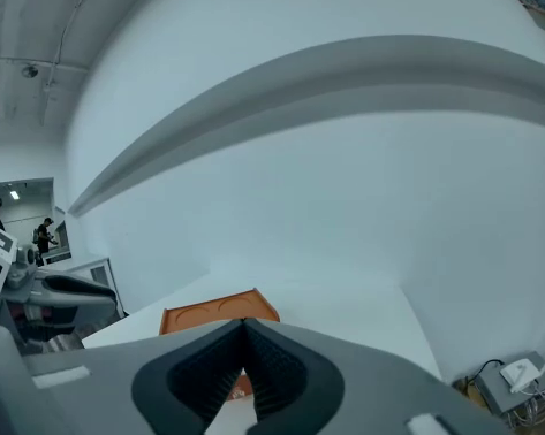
Input: Tell me if point x=198, y=151 is nearer to the camera than 20 inches.
A) Yes
B) No
Output: B
Input: Would point x=312, y=303 be farther from the viewpoint than point x=130, y=165?
A) No
B) Yes
Output: A
Input: What's the camera's distance to point x=97, y=285?
A) 5.9 inches
B) 18.4 inches
C) 10.4 inches
Output: A
Input: Give the depth of point x=386, y=159 relative to the camera.
A) 39.5 inches
B) 8.9 inches
C) 18.7 inches
Output: C
Input: How far is point x=343, y=149 from me, looking through this camera?
A) 38.1 inches
B) 71.3 inches
C) 20.4 inches
D) 10.9 inches
Output: C
Input: What's the camera depth reading for point x=104, y=197?
A) 225.7 inches
B) 47.1 inches
C) 103.1 inches
D) 494.2 inches
Output: B
